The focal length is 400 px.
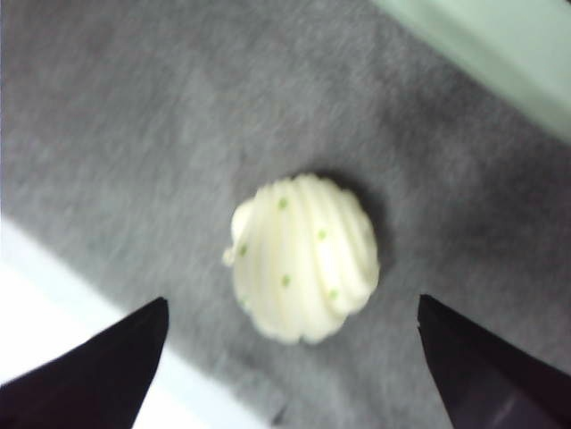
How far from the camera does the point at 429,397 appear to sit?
0.16 meters

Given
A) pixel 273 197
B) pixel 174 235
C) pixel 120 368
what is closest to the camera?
pixel 120 368

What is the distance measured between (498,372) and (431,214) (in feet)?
0.26

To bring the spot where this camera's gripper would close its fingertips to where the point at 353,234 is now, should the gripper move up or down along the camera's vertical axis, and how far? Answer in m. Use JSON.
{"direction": "up", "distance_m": 0.022}

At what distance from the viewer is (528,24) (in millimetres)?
94

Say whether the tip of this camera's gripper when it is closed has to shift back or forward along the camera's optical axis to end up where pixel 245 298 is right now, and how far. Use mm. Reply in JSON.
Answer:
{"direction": "forward", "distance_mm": 19}

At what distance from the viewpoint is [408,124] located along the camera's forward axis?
0.15 metres

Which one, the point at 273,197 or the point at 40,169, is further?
the point at 40,169

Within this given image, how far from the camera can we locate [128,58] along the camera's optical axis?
0.16m

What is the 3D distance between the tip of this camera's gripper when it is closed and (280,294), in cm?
1.4

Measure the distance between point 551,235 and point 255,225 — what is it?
108 millimetres

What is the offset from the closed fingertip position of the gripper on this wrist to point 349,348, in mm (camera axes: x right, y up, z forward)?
(22, -24, 38)

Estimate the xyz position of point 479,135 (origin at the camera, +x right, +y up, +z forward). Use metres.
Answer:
(0.068, 0.028, 0.148)

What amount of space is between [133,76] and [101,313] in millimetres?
99

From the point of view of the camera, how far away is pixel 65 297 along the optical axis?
0.17 metres

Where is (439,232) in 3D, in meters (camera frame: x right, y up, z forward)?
(0.056, -0.007, 0.153)

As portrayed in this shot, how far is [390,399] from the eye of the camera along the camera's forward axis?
161 mm

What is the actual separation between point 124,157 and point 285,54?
7.6 cm

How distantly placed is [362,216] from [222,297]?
6.7cm

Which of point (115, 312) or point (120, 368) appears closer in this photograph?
point (120, 368)

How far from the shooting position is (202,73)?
0.517 feet

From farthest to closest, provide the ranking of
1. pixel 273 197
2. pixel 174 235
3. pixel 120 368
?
pixel 174 235 > pixel 273 197 > pixel 120 368

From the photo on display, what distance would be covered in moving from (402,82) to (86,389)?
0.445 ft

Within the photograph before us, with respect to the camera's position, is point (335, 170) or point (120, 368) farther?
point (335, 170)

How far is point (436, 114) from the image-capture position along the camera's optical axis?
14.9 centimetres

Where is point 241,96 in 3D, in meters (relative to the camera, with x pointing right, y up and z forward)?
(-0.020, 0.046, 0.157)

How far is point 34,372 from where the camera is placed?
8.1 centimetres
